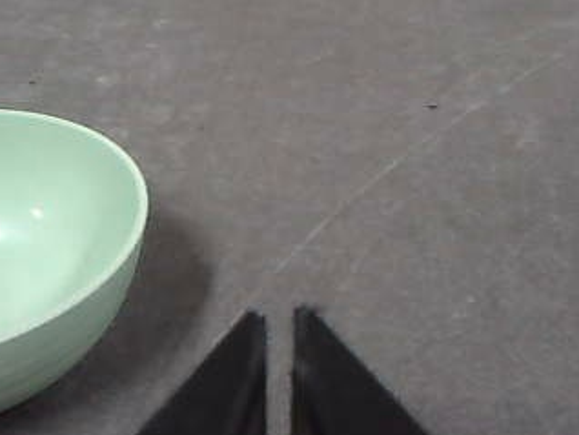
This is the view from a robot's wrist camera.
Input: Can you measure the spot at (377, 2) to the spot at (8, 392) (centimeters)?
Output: Approximately 42.5 cm
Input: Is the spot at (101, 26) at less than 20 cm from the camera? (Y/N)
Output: N
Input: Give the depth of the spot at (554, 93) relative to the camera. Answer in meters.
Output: Approximately 0.482 m
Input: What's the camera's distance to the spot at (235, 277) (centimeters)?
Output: Approximately 33.6 cm
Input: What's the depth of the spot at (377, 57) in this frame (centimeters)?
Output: Approximately 50.9 cm
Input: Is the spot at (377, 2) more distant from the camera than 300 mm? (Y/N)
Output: Y
